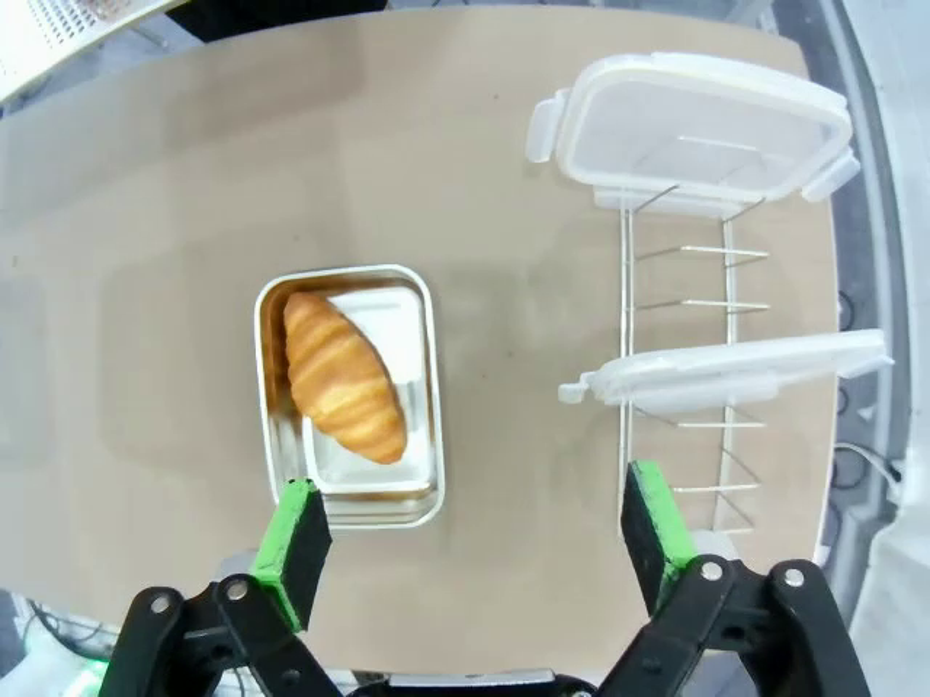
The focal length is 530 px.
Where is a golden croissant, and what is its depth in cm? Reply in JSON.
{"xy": [337, 373], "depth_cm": 36.5}
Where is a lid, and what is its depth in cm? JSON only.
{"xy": [721, 134], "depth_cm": 28.4}
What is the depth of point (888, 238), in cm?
122.5
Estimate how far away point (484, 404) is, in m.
0.411
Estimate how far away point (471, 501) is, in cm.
41.8
